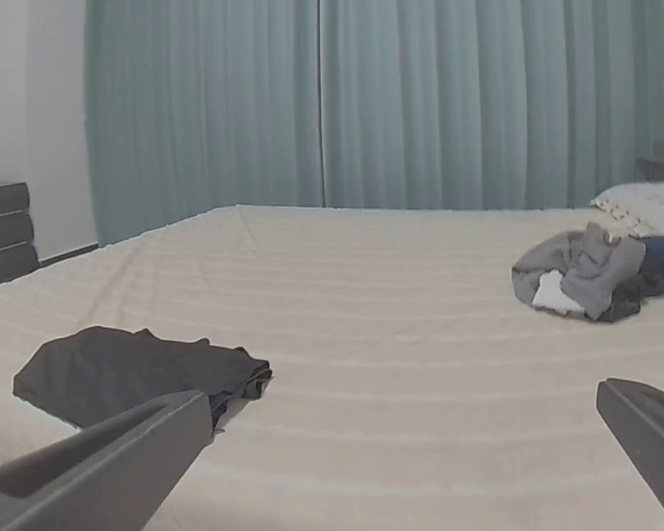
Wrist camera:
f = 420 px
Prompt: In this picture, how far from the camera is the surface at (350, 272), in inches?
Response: Roughly 39.2 in.

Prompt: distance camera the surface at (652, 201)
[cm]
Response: About 105.4 cm from the camera.

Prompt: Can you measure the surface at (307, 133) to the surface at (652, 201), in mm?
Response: Approximately 1567 mm.

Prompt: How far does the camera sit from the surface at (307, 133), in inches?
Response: It's about 81.3 in away.

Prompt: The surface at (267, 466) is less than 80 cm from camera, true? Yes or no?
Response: yes

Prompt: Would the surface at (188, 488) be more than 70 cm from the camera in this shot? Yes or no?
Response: no

